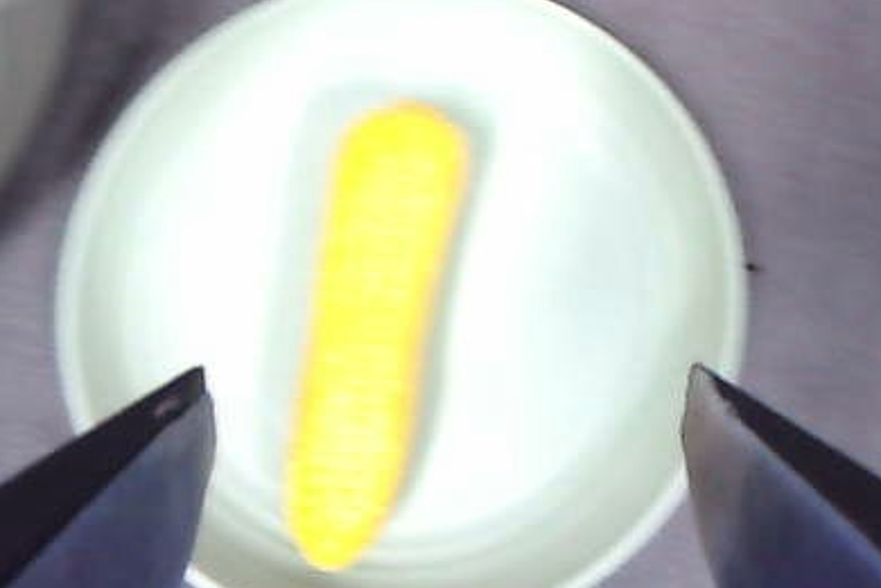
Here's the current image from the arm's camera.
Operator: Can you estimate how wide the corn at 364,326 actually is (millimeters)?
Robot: 34 millimeters wide.
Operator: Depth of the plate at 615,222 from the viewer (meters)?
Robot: About 0.326 meters from the camera.
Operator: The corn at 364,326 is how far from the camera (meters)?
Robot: The corn at 364,326 sits about 0.284 meters away.
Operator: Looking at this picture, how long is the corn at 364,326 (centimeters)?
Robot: Estimated 13.4 centimeters.
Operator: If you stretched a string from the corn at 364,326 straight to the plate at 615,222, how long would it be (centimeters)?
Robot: I'd say 9.2 centimeters.
